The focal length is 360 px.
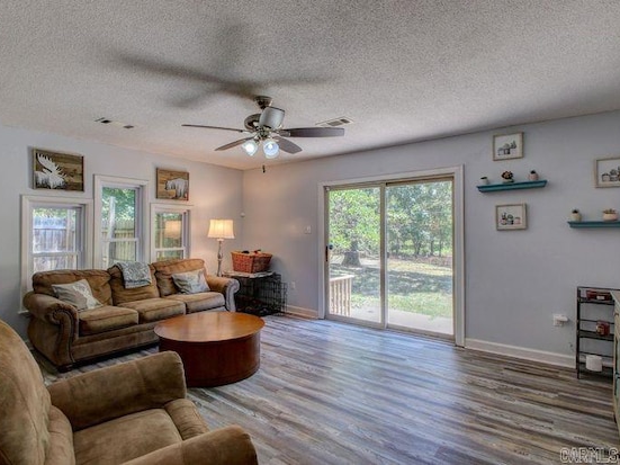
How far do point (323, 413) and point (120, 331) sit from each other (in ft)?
7.77

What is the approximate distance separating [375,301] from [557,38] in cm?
359

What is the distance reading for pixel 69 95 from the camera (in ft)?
9.49

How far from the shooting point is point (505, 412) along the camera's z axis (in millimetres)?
2735

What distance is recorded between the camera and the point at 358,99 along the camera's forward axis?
3128mm

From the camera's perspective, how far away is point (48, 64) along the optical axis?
237 centimetres

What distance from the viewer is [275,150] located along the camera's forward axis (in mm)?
3042

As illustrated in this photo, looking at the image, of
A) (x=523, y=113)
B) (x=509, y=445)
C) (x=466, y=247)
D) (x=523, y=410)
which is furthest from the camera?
(x=466, y=247)

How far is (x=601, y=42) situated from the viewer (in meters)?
2.25

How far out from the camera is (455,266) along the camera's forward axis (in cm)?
433

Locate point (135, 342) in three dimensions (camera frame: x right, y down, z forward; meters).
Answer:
(-1.93, 1.22, 3.84)

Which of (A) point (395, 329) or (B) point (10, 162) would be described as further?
(A) point (395, 329)

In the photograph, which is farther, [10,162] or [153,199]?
[153,199]

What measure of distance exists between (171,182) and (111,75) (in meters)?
2.80

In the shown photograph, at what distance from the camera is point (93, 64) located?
2.39 meters

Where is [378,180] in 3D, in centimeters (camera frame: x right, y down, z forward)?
(93, -71, 495)

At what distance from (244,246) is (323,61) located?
450 centimetres

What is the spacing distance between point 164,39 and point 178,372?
194cm

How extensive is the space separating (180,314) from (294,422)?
7.46ft

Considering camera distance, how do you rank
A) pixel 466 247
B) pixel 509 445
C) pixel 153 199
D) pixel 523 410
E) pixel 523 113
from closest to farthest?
pixel 509 445, pixel 523 410, pixel 523 113, pixel 466 247, pixel 153 199

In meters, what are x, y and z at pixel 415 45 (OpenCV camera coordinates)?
(0.65, -1.16, 2.25)

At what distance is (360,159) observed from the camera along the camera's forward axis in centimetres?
511
